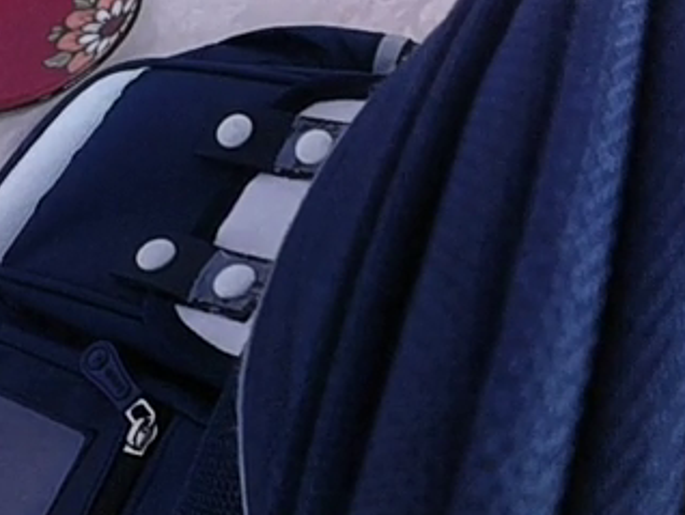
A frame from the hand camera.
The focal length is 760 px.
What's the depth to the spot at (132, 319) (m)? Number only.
0.251
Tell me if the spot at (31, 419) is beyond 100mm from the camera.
yes
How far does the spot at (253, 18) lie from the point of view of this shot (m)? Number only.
0.450
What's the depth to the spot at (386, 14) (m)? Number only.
0.445
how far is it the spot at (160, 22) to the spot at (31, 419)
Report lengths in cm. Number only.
29.3
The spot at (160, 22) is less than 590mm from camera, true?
yes
